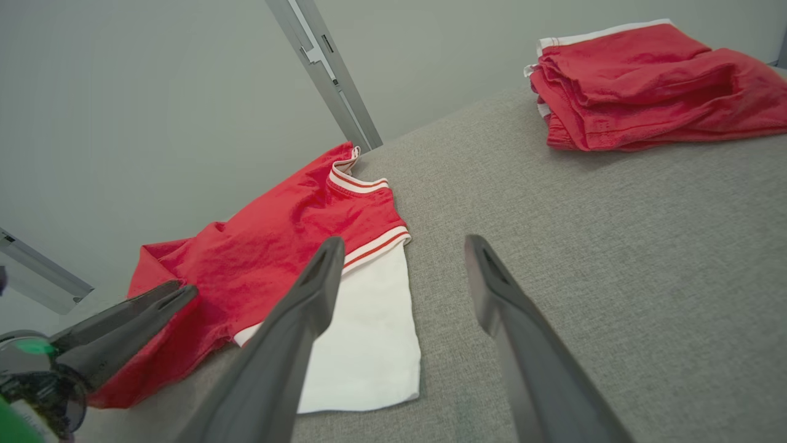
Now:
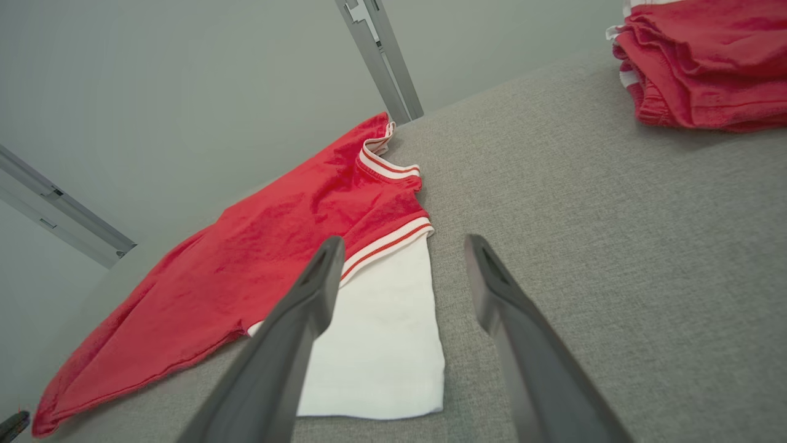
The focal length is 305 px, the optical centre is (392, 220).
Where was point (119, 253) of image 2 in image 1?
[76, 299]
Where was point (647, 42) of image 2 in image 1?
[552, 79]
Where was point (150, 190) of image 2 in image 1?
[110, 231]
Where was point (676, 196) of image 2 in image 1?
[578, 210]
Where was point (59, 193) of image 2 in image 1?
[10, 239]
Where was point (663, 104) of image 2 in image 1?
[564, 132]
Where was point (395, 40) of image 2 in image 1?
[350, 79]
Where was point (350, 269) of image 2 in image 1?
hidden
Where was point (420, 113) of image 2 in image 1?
[379, 143]
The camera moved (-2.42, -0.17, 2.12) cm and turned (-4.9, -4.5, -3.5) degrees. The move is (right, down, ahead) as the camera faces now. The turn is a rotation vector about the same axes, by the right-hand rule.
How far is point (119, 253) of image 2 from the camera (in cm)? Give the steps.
Match in image 1: (76, 299)
Lens distortion: too large to triangulate
Estimated depth ≈ 91.5 cm
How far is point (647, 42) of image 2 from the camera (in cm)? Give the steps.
Match in image 1: (552, 79)
Lens distortion: too large to triangulate
Estimated depth ≈ 22.5 cm
